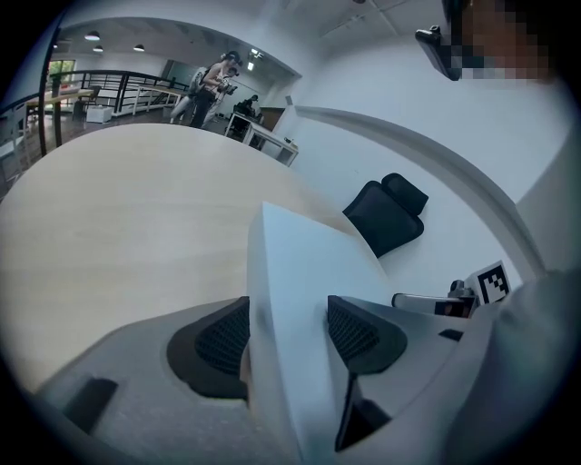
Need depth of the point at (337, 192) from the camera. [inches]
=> roughly 52.8 in
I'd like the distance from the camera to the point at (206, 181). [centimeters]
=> roughly 23.7 cm
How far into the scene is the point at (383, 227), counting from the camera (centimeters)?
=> roughly 81.7 cm
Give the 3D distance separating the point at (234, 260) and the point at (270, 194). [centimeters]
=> roughly 22.8 cm
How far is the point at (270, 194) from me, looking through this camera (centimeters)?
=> roughly 35.1 cm
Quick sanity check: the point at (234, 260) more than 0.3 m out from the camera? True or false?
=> false
